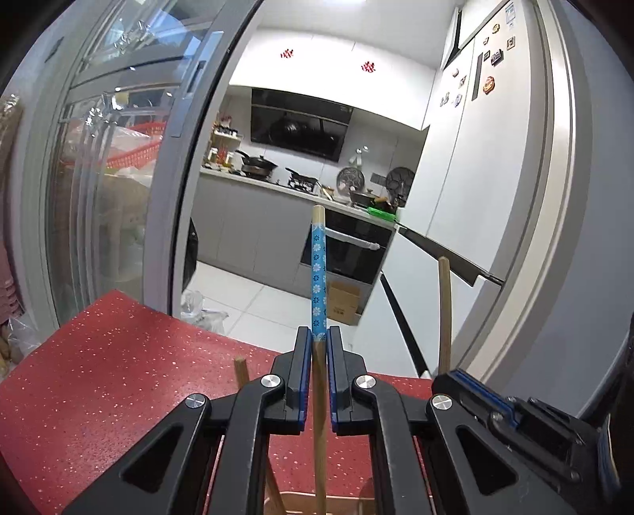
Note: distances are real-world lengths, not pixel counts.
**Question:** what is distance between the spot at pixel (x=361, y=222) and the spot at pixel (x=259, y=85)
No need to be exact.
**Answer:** Around 1.4 meters.

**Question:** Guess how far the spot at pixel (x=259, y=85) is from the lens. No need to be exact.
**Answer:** Around 1.5 meters.

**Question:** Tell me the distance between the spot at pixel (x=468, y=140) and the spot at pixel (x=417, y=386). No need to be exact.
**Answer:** Around 0.8 meters.

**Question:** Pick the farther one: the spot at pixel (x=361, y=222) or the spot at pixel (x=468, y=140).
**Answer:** The spot at pixel (x=361, y=222).

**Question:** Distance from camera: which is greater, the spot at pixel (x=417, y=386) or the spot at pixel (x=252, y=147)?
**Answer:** The spot at pixel (x=252, y=147).

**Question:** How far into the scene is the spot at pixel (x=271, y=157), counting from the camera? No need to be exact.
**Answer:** Around 2.1 meters.

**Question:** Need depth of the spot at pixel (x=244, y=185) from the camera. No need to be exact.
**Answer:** Around 1.7 meters.

